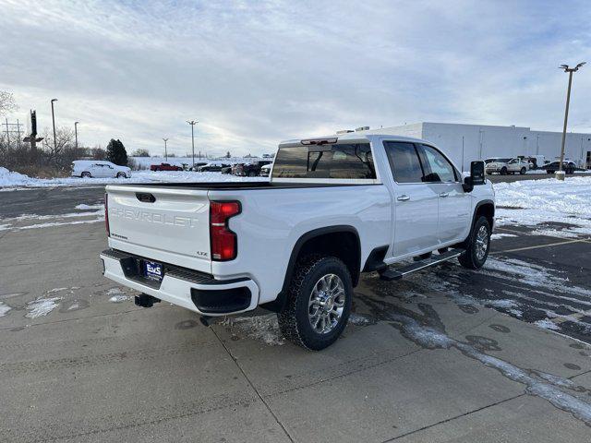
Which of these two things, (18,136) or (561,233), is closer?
(561,233)

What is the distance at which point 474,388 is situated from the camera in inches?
126

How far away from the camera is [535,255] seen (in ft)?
25.0

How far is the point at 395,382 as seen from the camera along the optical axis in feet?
10.7

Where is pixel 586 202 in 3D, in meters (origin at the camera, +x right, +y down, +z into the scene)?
(11.02, -0.72, 15.57)

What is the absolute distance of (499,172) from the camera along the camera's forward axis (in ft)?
131

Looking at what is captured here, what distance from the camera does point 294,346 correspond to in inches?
153

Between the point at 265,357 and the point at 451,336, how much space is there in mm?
1885

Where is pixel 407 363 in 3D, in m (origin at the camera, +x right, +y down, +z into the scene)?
(0.98, 1.23, 3.58)

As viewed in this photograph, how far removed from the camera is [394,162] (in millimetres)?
4746

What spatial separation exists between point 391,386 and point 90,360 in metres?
2.58

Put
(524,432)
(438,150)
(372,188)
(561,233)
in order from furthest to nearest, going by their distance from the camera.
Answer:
(561,233) → (438,150) → (372,188) → (524,432)

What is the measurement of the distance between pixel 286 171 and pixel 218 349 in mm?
2634

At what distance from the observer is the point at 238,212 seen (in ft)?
9.82

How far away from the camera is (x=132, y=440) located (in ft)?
8.44

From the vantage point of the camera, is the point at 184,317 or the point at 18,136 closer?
the point at 184,317

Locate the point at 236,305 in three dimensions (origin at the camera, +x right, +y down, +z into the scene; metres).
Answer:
(-0.43, 0.63, 3.05)

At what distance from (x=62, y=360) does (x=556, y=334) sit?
4724 mm

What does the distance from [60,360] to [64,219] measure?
10.0m

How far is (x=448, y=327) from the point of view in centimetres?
436

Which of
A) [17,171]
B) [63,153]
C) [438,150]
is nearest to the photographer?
[438,150]

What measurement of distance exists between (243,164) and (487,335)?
122 feet

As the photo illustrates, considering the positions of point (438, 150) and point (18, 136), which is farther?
point (18, 136)
